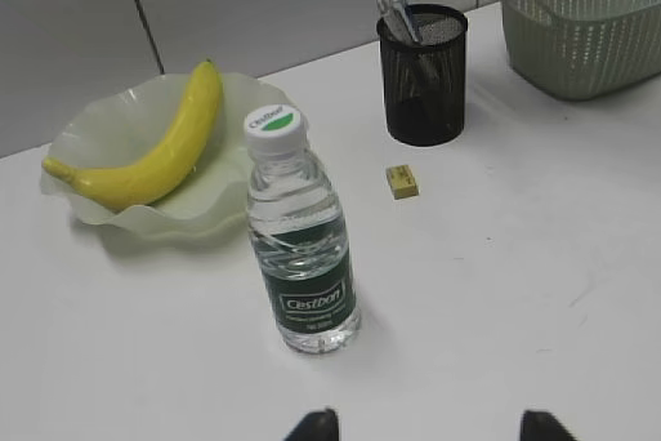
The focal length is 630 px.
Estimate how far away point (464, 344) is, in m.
0.44
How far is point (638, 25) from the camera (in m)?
0.58
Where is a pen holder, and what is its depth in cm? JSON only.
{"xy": [425, 76], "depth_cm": 55.5}
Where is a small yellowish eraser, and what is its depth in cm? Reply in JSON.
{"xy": [400, 174], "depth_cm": 55.9}
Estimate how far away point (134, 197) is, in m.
0.54
